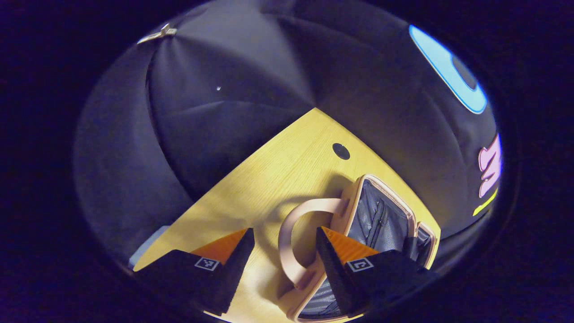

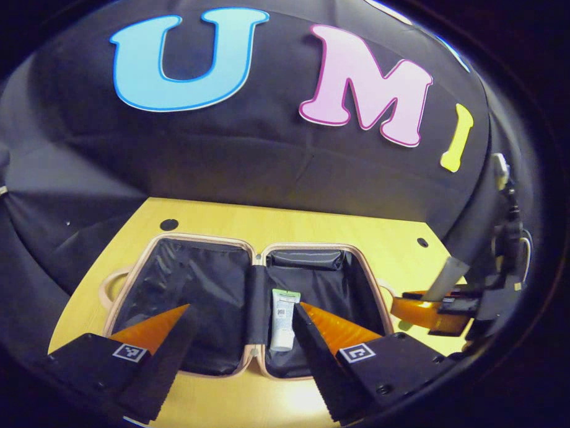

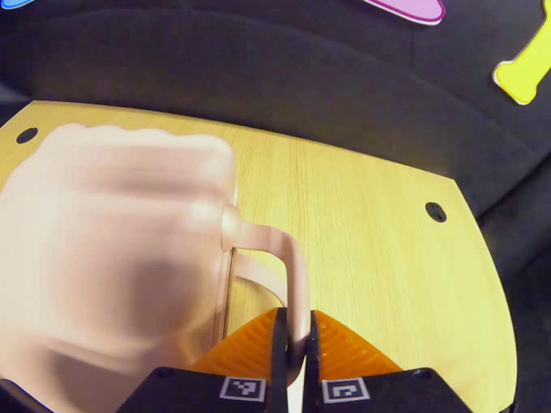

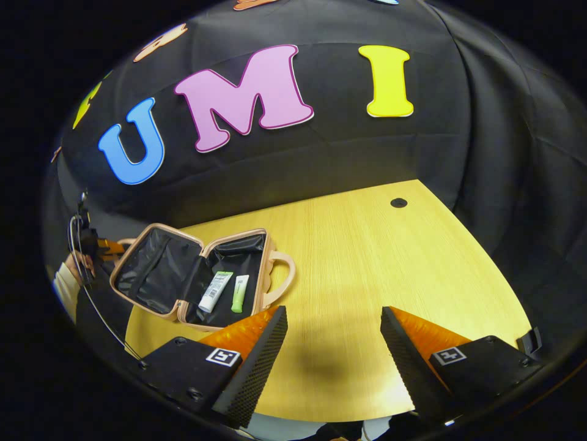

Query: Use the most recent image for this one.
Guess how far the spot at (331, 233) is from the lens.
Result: I'd say 56.4 cm.
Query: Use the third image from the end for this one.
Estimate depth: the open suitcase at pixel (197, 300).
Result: Roughly 27.7 cm.
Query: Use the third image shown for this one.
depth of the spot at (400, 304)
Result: Roughly 32.8 cm.
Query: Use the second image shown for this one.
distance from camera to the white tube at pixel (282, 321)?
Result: Somewhere near 29.7 cm.
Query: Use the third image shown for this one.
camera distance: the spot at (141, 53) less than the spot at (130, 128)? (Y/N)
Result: Y.
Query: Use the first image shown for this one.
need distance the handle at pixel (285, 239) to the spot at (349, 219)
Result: It's about 8.5 cm.
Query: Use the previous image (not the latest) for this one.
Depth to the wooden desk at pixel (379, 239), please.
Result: Close to 39.7 cm.
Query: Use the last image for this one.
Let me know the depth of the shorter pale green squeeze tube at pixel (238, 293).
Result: Estimated at 43.5 cm.
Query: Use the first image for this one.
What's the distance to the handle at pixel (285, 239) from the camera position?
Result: Its depth is about 14.0 cm.
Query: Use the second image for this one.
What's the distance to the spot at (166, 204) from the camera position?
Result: 56.7 cm or so.
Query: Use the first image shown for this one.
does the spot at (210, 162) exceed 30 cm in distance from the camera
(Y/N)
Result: Y.
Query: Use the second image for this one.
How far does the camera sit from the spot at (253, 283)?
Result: I'd estimate 31.9 cm.
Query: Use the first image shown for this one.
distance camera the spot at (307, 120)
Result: It's roughly 38.0 cm from the lens.
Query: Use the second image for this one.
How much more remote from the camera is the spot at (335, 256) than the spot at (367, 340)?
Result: Roughly 35.2 cm.
